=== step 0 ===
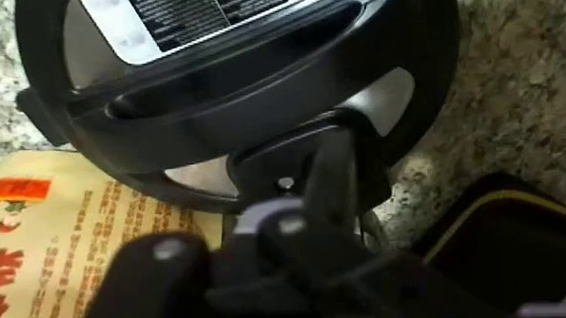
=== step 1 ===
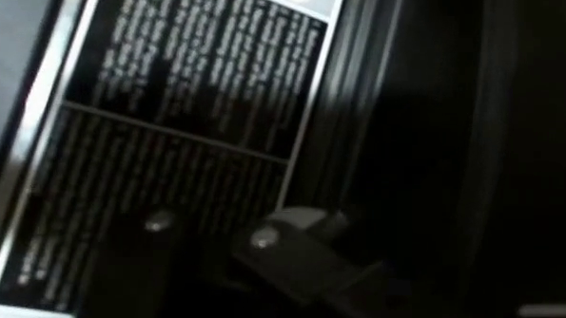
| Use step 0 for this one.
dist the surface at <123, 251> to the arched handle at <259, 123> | 21 cm |
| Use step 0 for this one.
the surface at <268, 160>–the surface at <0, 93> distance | 15 cm |
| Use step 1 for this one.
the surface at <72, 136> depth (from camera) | 12 cm |
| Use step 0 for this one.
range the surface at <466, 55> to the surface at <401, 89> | 6 cm |
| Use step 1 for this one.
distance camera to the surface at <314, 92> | 14 cm |
